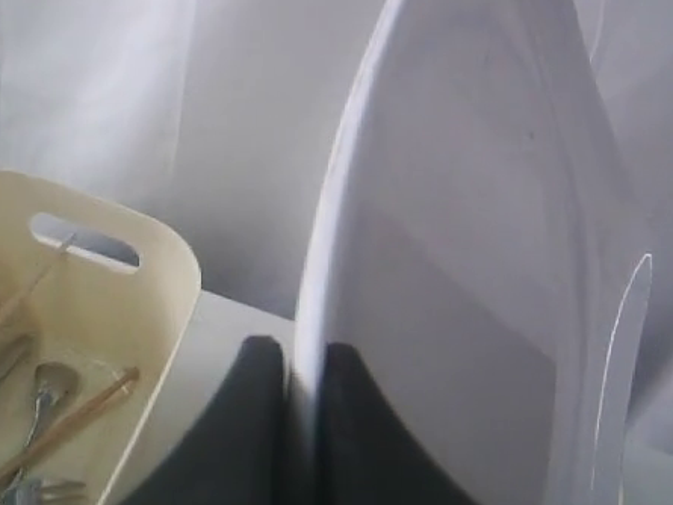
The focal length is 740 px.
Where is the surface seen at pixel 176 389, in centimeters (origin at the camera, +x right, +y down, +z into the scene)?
(-12.2, 10.4, 57.4)

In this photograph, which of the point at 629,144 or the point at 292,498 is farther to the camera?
the point at 629,144

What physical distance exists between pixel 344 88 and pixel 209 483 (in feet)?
1.605

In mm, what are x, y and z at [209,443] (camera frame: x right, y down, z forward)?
(-15, 22, 87)

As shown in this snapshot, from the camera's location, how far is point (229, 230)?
660 millimetres

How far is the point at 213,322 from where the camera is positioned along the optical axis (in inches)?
24.75

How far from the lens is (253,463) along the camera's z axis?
0.083 meters

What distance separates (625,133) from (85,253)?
388mm

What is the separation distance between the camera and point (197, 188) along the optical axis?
24.93 inches

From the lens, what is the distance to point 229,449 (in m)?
0.086

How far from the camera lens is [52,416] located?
0.513m

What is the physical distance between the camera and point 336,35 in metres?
0.518

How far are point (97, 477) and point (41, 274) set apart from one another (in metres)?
0.140

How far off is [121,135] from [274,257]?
0.172 meters

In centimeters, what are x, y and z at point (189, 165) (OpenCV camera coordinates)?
(-12.4, -7.3, 61.9)

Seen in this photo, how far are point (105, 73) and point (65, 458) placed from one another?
0.290 m

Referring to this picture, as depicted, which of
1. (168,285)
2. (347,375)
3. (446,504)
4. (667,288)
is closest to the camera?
(446,504)

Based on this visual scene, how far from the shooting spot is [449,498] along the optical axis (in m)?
0.076

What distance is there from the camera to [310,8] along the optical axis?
19.92 inches

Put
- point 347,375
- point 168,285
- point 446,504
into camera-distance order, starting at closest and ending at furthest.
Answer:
point 446,504, point 347,375, point 168,285

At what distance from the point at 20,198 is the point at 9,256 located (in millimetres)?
54

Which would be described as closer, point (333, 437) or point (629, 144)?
point (333, 437)
